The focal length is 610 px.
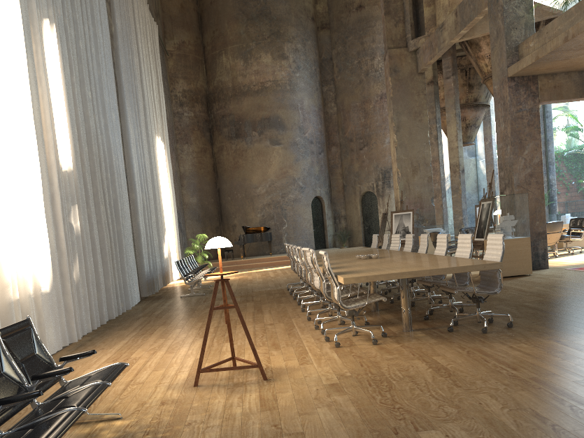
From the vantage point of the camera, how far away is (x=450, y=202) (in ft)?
88.2

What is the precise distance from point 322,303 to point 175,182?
15.4 metres

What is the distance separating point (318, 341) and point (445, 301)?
3053 millimetres

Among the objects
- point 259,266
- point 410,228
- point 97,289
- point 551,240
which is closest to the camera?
point 97,289

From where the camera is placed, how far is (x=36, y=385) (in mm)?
3816

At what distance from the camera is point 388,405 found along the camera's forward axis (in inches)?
165

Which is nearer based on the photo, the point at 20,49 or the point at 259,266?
the point at 20,49

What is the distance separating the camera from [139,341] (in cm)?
797

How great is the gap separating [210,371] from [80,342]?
388cm

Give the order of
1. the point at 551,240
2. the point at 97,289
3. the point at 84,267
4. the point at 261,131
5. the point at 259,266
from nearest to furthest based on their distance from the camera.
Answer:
the point at 84,267 → the point at 97,289 → the point at 551,240 → the point at 259,266 → the point at 261,131

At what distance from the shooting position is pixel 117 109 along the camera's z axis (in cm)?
1309

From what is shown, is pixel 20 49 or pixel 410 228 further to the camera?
pixel 410 228

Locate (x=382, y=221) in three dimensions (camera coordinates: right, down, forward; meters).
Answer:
(2.86, 0.11, 19.59)

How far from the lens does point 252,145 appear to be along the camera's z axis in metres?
25.8

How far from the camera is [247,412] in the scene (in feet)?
14.1

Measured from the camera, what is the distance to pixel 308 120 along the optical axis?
26.4 meters

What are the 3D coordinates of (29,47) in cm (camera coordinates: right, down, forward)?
(-322, -208, 768)

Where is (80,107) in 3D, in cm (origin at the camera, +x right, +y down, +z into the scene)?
(-335, -175, 988)

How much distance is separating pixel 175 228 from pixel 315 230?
26.4ft

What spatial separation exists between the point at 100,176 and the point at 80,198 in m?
1.65

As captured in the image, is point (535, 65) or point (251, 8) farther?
point (251, 8)

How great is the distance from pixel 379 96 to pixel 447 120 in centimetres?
775

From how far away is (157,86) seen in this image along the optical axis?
2015 centimetres
